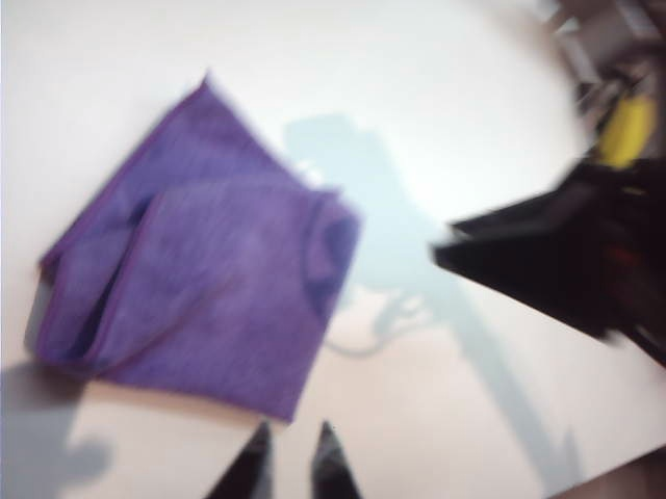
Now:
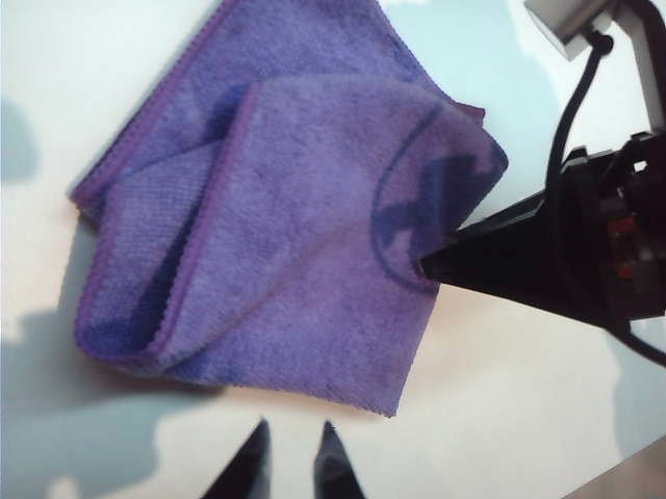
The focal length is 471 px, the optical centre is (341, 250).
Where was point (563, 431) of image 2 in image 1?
[447, 472]
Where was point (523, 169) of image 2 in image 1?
[389, 254]
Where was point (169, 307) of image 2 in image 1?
[103, 325]
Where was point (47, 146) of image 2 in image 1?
[27, 228]
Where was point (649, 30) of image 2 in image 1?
moved
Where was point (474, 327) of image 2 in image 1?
[355, 374]
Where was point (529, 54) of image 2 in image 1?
[386, 175]
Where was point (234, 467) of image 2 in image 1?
on the gripper
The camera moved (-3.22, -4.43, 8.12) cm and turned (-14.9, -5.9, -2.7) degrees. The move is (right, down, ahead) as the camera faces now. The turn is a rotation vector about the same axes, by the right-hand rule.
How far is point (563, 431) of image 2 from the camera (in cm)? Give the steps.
Same point in image 1: (447, 472)
Lens distortion: small
With the camera's turn undone = (447, 472) rotated by (14.9, 5.9, 2.7) degrees = (481, 345)
Shift in y = 345 - 431 = -86 px
Pixels from centre = 345 - 250 = 95 px
Depth = (focal length × move down - pixels from centre × move ahead) / shift = (471 × (-4.43) - 95 × 8.12) / (-86) = (-2086.53 - 771.4) / (-86) = -2857.93 / (-86) = 33.2 cm
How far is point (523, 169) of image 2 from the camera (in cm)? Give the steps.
Same point in image 1: (389, 254)
Lens distortion: small
With the camera's turn undone = (389, 254) rotated by (14.9, 5.9, 2.7) degrees = (444, 132)
Shift in x = 444 - 523 = -79 px
Pixels from centre = 444 - 341 = 103 px
Depth = (focal length × move right - pixels from centre × move ahead) / shift = (471 × (-3.22) - 103 × 8.12) / (-79) = (-1516.62 - 836.36) / (-79) = -2352.98 / (-79) = 29.8 cm
